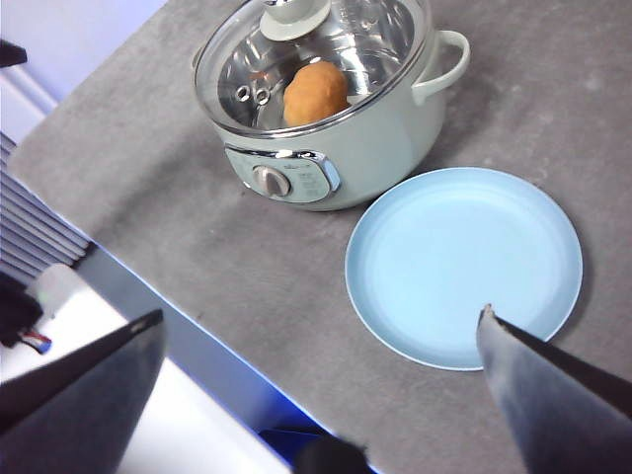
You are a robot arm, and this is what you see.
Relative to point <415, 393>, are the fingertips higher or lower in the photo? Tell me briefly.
In the photo, the fingertips appear higher than point <415, 393>.
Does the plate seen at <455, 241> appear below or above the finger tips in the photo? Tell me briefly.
In the photo, the plate seen at <455, 241> is above the finger tips.
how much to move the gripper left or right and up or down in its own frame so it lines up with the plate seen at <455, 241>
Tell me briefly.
The gripper should go 12.6cm right and 8.6cm down.
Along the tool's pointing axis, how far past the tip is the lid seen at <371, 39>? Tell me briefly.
Still 41.6cm.
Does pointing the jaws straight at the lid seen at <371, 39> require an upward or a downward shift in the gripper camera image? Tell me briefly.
The answer is up.
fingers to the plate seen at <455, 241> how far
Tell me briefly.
31.7cm.
